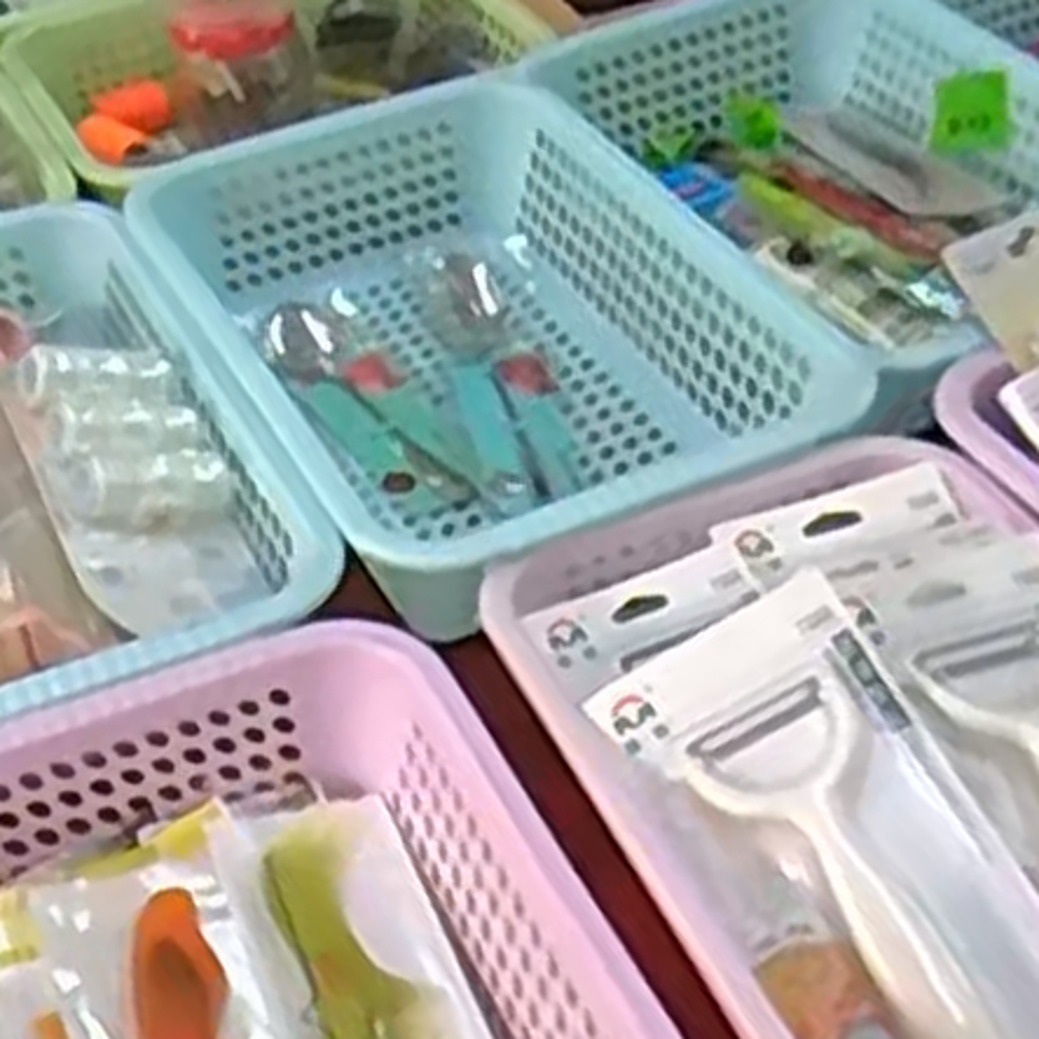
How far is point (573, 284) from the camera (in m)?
0.803
